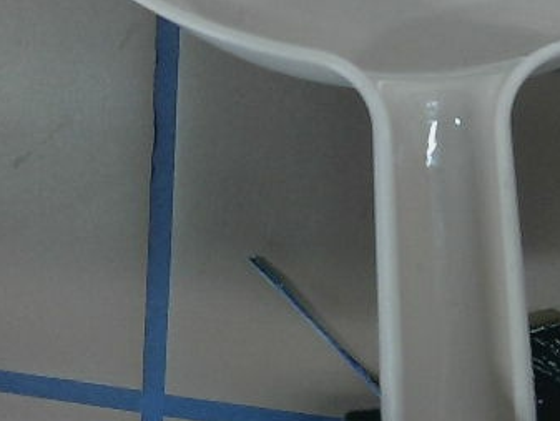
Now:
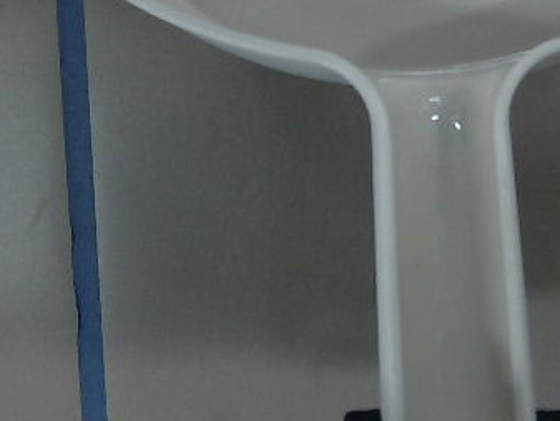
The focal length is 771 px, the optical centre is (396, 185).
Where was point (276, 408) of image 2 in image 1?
[328, 238]
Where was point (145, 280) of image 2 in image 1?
[220, 109]
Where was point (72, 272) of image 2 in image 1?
[155, 96]
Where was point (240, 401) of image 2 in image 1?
[295, 229]
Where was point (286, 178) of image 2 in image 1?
hidden
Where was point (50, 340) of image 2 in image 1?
[130, 157]
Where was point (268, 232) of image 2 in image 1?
hidden
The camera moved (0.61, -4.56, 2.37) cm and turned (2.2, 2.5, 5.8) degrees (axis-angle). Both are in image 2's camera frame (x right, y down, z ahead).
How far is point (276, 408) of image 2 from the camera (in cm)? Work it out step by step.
Same point in image 1: (328, 238)
Lens distortion: small
Corrected for the turn = (328, 238) rotated by (-2.2, -2.5, -5.8) degrees = (301, 276)
Parallax in y = 276 - 408 = -132 px
Pixels from centre = 276 - 185 = 91 px
Depth = (focal length * move down - pixels from centre * move ahead) / parallax = (771 * (-4.56) - 91 * 2.37) / (-132) = (-3515.76 - 215.67) / (-132) = -3731.43 / (-132) = 28.3 cm
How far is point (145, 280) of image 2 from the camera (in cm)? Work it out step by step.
Same point in image 1: (220, 109)
Lens distortion: small
Corrected for the turn = (220, 109) rotated by (-2.2, -2.5, -5.8) degrees = (179, 158)
Parallax in y = 158 - 280 = -122 px
Pixels from centre = 158 - 185 = -27 px
Depth = (focal length * move down - pixels from centre * move ahead) / parallax = (771 * (-4.56) - (-27) * 2.37) / (-122) = (-3515.76 - (-63.99)) / (-122) = -3451.77 / (-122) = 28.3 cm
